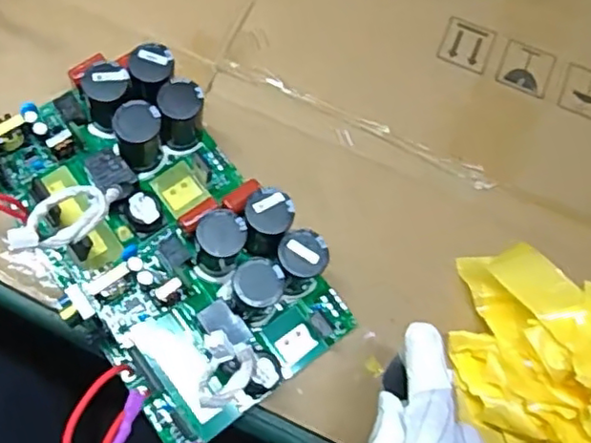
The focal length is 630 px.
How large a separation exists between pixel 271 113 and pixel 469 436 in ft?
0.80

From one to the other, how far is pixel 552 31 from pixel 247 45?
9.03 inches

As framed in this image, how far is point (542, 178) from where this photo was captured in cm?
46.1

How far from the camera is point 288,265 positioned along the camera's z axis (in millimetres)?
360

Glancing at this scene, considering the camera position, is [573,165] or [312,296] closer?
[312,296]

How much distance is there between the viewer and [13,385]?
539mm

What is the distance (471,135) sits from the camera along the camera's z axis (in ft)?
1.52

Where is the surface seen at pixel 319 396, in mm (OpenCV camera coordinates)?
(13, 106, 385)

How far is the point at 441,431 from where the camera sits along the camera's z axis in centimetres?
30.1

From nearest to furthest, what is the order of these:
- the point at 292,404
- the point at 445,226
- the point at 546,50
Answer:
the point at 292,404 < the point at 445,226 < the point at 546,50

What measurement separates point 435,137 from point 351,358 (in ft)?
0.55

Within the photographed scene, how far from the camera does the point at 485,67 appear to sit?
0.48 meters

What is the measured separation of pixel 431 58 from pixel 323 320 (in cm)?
21.3

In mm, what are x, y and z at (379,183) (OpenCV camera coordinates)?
(56, -26, 441)

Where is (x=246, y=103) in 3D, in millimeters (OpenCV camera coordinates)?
(-35, -83, 443)

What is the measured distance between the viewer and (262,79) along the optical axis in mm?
448

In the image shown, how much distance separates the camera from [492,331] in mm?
406

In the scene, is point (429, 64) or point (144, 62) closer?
point (144, 62)

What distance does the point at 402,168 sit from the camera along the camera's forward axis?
44.7cm

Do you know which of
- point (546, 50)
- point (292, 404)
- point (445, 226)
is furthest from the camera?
point (546, 50)

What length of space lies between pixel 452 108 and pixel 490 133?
31 mm

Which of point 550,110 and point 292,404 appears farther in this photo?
point 550,110

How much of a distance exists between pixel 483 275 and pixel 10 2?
0.39m
